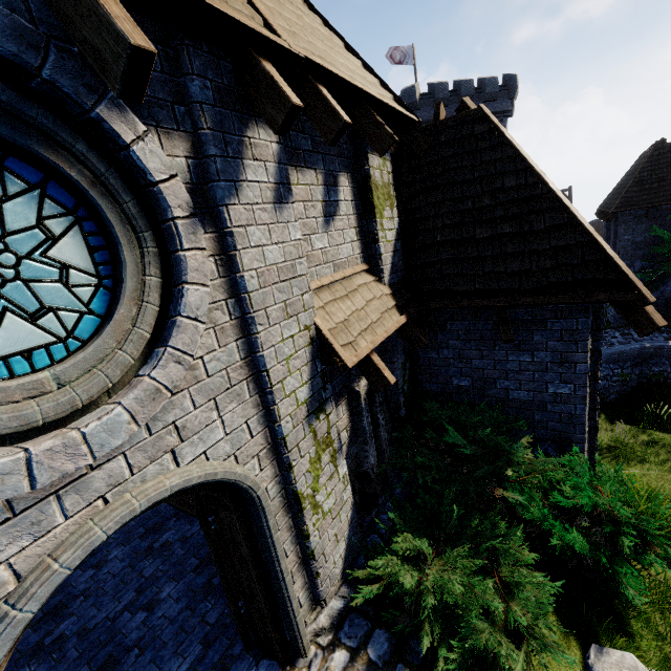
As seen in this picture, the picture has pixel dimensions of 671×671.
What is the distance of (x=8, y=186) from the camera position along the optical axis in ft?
6.31

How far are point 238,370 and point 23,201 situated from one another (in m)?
1.80

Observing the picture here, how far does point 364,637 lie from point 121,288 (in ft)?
14.4

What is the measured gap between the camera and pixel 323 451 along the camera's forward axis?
3973mm

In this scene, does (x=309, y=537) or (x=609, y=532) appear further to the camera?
(x=609, y=532)

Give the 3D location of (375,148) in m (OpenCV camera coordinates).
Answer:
(0.55, -2.55, 4.56)

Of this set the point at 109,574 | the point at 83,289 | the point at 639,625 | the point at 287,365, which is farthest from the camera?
the point at 109,574

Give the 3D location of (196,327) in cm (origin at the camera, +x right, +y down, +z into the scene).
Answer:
(-108, -6, 262)

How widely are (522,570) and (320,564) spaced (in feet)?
7.89

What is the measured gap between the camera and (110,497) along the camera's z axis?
215 centimetres

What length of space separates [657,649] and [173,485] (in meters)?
5.30

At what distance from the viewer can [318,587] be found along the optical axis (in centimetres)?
394

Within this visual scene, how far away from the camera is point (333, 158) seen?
454cm

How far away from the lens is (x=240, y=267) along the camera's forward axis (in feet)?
9.56

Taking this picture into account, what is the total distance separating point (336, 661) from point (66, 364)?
4.03 m

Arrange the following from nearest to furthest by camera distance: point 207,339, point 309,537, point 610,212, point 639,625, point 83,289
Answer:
1. point 83,289
2. point 207,339
3. point 309,537
4. point 639,625
5. point 610,212

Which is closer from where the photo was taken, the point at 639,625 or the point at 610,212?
the point at 639,625

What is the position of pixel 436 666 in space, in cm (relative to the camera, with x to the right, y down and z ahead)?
(107, 349, 354)

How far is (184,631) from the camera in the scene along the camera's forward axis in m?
4.16

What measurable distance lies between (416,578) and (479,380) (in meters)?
3.60

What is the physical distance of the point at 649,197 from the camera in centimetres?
1911

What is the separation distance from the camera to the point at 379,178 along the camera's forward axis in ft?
17.2

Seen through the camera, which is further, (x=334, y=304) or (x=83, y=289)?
(x=334, y=304)
